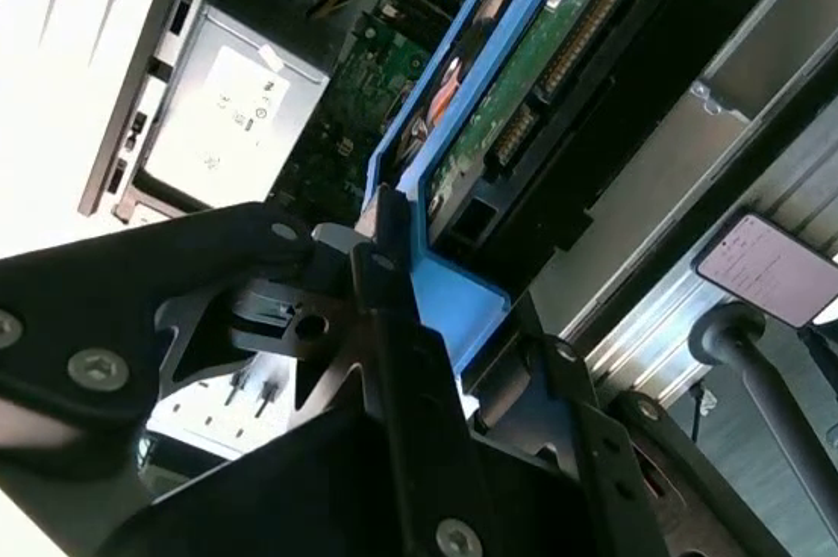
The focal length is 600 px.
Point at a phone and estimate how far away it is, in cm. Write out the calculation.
Location: (753, 259)
Edges: (752, 305), (794, 238)
Apparent size = sqrt((794 - 752)^2 + (305 - 238)^2) = 79 px
True size ≈ 7.7 cm
Depth = focal length * true size / apparent size = 600 * 7.7 / 79 = 58.5 cm
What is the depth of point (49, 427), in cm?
6.3
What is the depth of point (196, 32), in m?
0.338
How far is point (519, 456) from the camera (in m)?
0.091
